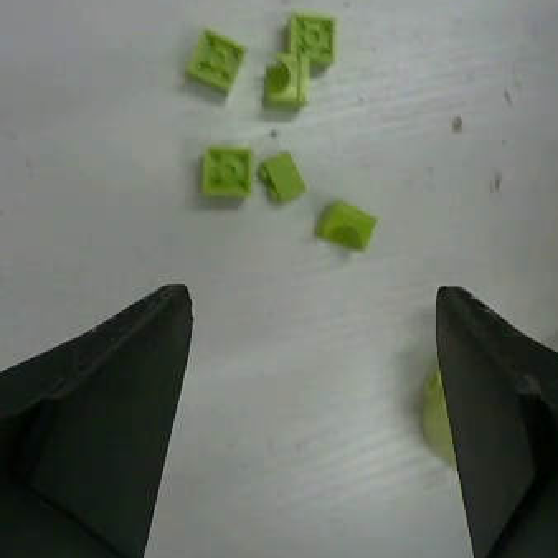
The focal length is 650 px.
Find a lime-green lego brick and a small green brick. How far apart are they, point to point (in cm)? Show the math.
Lime-green lego brick: pixel (217, 58), depth ≈ 21.6 cm
Small green brick: pixel (228, 165), depth ≈ 21.3 cm
Difference in the image plane ≈ 3.7 cm
Depth difference = 21.6 - 21.3 = 0.3 cm
Straight-line distance = sqrt(difference in the image plane^2 + depth difference^2) = sqrt(3.7^2 + 0.3^2) = 3.7 cm
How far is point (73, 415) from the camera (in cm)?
8.5
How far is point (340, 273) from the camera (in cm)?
23.2
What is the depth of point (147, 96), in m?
0.219
